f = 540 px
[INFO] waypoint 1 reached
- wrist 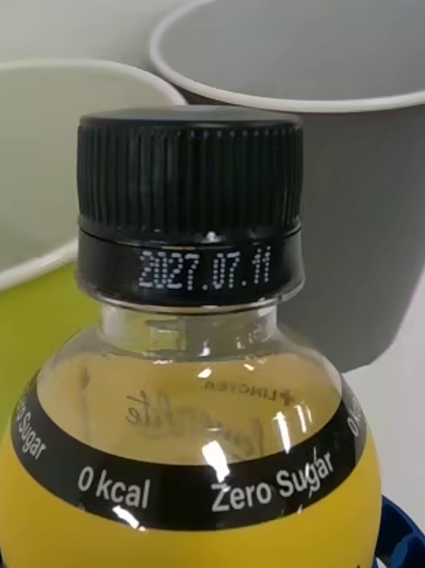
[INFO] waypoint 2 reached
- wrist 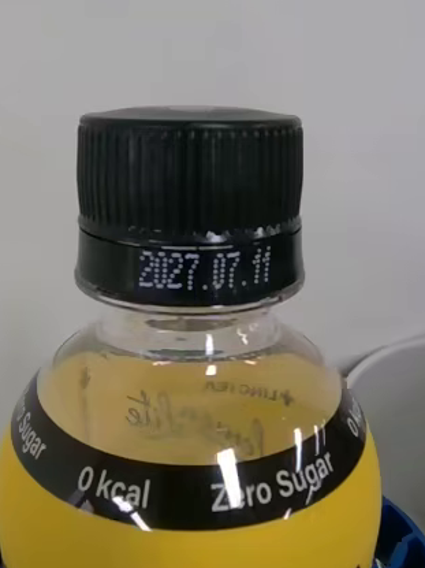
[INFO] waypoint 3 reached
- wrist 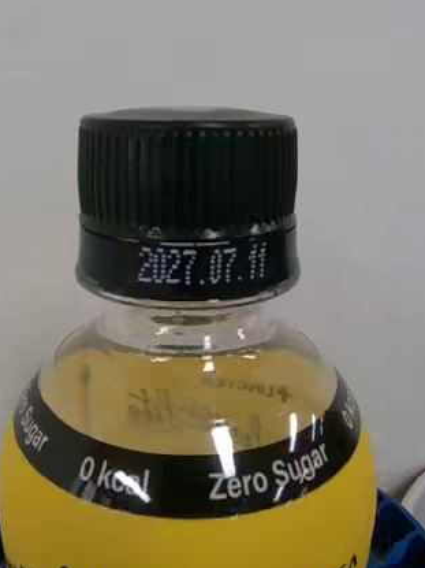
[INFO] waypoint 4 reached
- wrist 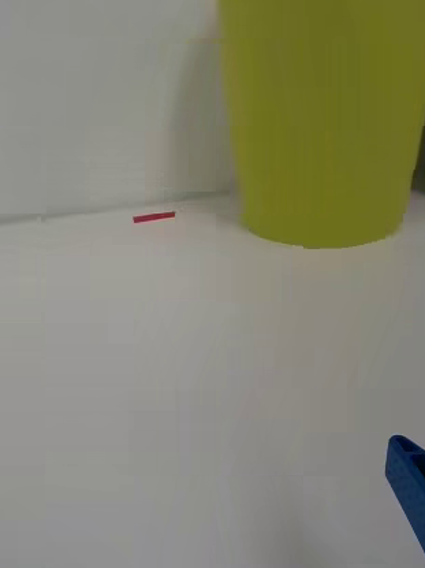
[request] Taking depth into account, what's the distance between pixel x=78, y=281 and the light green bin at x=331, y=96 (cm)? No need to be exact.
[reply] 26 cm
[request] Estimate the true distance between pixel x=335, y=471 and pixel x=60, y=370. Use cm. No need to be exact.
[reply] 19 cm
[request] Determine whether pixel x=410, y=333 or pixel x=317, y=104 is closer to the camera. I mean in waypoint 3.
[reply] pixel x=317, y=104
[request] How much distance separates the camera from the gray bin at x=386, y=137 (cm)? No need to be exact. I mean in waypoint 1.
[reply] 26 cm
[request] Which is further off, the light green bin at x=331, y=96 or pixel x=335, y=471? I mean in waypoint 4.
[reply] the light green bin at x=331, y=96
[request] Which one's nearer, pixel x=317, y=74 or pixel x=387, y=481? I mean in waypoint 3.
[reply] pixel x=317, y=74
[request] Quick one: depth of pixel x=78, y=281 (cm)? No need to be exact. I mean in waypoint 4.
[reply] 46 cm
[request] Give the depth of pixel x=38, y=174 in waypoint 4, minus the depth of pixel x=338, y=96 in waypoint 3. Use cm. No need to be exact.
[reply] 39 cm
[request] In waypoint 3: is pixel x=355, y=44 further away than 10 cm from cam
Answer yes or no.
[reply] yes
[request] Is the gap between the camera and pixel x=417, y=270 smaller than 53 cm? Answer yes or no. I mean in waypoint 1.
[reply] yes
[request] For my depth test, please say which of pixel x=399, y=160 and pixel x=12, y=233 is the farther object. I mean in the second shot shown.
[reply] pixel x=399, y=160
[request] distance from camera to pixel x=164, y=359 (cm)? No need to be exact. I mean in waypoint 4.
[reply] 36 cm
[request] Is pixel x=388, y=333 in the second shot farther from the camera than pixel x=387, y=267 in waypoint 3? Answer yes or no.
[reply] yes
